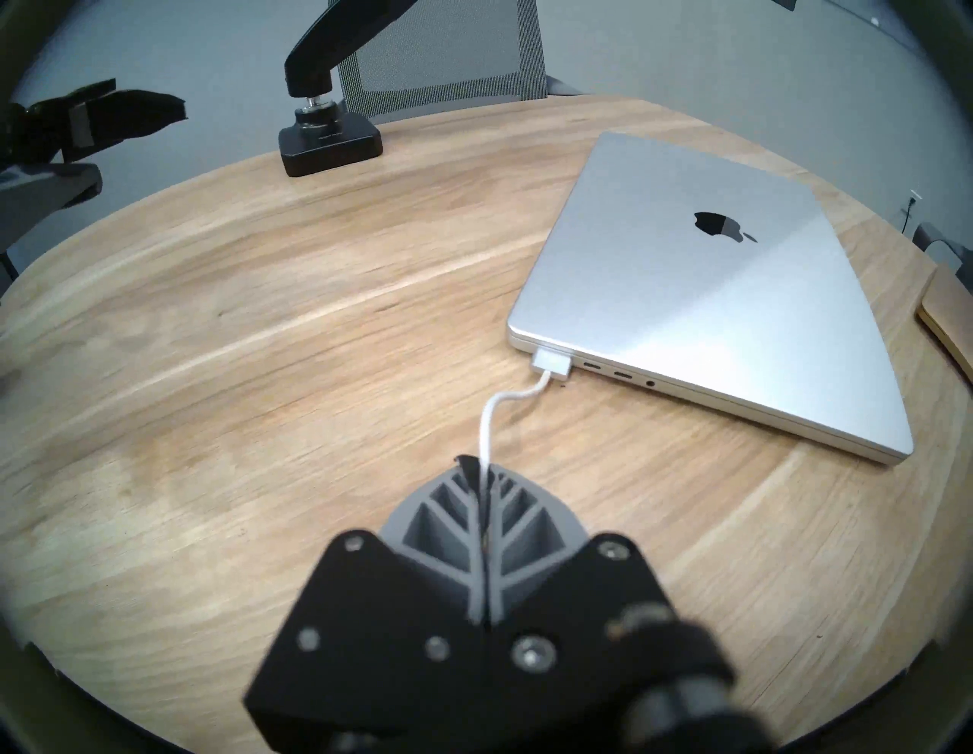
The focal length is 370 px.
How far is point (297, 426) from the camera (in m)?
0.164
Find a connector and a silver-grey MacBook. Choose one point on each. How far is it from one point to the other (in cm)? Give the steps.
Connector: at (555, 362), depth ≈ 17.1 cm
Silver-grey MacBook: at (694, 276), depth ≈ 20.5 cm
Difference across the image ≈ 10.3 cm
Depth difference = 20.5 - 17.1 = 3.4 cm
Straight-line distance = √(difference across the image² + depth difference²) = √(10.3² + 3.4²) = 10.8 cm
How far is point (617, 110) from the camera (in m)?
0.466
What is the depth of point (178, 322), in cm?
20.7
